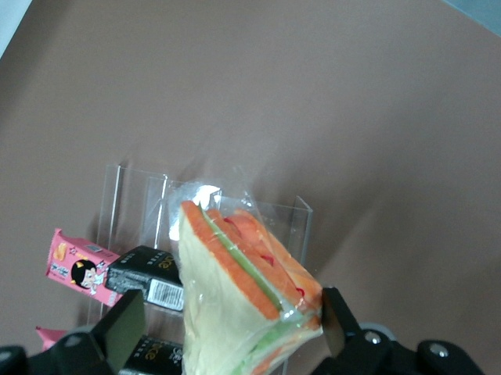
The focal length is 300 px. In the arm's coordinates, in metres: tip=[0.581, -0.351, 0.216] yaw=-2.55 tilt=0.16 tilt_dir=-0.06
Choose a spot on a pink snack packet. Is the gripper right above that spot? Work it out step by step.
Pink snack packet: pixel (79, 262)
Where the gripper would land: (234, 291)
Gap right in the image: about -0.210 m
Gap up in the image: about -0.033 m (measured in the arm's xy plane; from this camera angle, the point appears above the landing spot)
Image right, in the arm's axes = (cos(yaw), sin(yaw)) = (cos(-2.55), sin(-2.55)) = (-0.830, -0.558)
Image up, in the arm's axes = (-sin(yaw), cos(yaw)) = (0.558, -0.830)
Move = gap right * image right + gap up * image up = -0.210 * (-0.830, -0.558) + (-0.033) * (0.558, -0.830) = (0.156, 0.145) m
Target = tip + move = (0.581, -0.351) + (0.156, 0.145) = (0.737, -0.206) m
Distance to move = sqrt(0.156^2 + 0.145^2) = 0.213 m
Lined up (within 0.02 m)? 0.213 >= 0.02, so no
